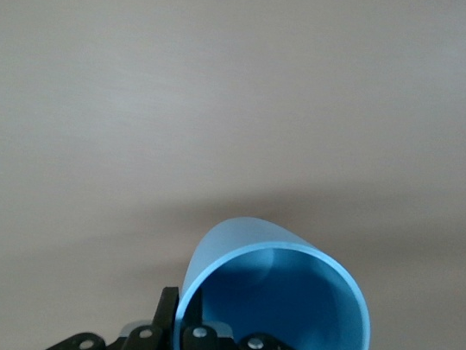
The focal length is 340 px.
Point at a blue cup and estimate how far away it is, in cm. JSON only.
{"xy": [265, 281], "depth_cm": 23.7}
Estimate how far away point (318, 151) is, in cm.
32.9
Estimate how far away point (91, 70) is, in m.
0.315
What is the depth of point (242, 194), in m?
0.333
